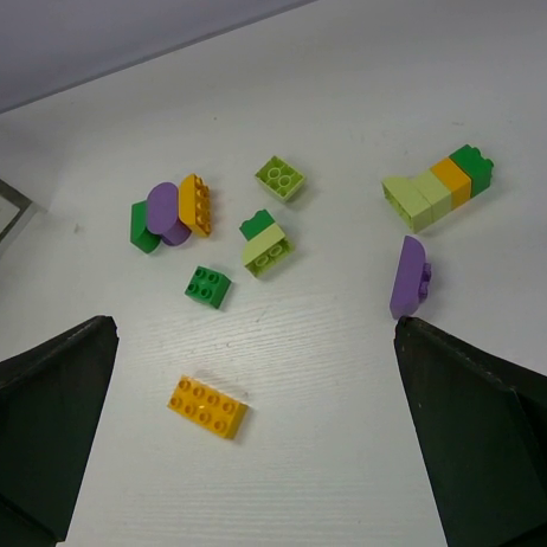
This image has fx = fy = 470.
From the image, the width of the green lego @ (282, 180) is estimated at 33 millimeters.
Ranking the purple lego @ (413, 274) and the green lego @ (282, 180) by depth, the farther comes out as the green lego.
